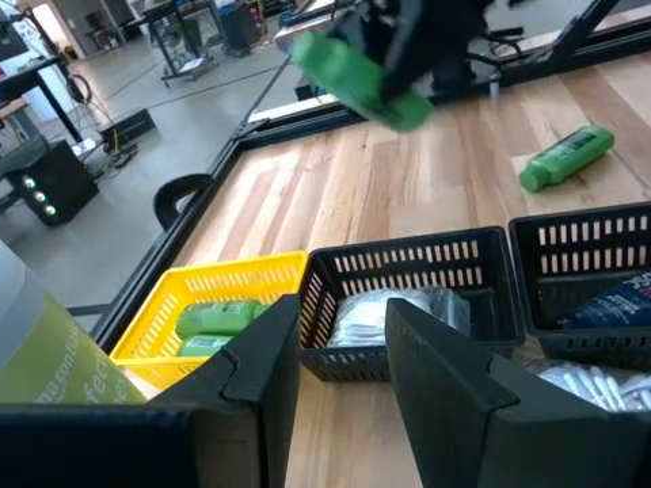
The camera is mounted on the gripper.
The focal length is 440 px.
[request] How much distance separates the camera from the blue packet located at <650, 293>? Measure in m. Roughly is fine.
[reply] 0.29 m
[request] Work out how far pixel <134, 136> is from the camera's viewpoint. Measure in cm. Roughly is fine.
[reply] 435 cm
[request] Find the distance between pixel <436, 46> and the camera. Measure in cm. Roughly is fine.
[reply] 28 cm
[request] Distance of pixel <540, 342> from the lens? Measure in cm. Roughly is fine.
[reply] 26 cm
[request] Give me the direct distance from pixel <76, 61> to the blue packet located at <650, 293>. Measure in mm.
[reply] 5962 mm
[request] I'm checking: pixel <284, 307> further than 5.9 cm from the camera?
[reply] Yep
